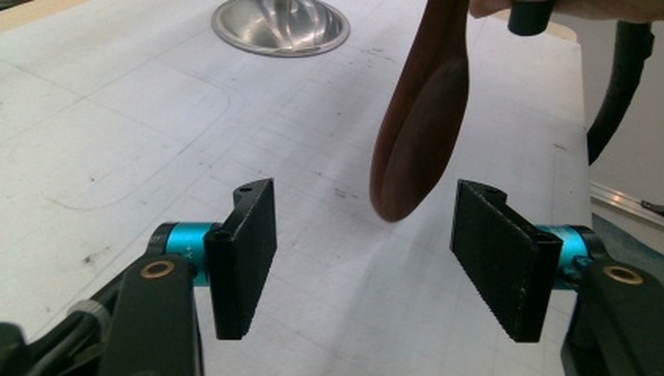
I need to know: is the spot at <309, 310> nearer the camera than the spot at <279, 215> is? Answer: Yes.
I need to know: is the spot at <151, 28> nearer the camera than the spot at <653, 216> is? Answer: Yes.
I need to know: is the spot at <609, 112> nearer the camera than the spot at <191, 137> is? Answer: No.
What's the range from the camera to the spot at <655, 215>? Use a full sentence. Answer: Looking through the camera, the spot at <655, 215> is about 110.4 cm away.
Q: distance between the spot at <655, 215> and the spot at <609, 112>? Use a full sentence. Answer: The real-world distance between the spot at <655, 215> and the spot at <609, 112> is approximately 117.0 cm.
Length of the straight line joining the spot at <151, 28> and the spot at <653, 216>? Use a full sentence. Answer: The real-world distance between the spot at <151, 28> and the spot at <653, 216> is approximately 147.0 cm.
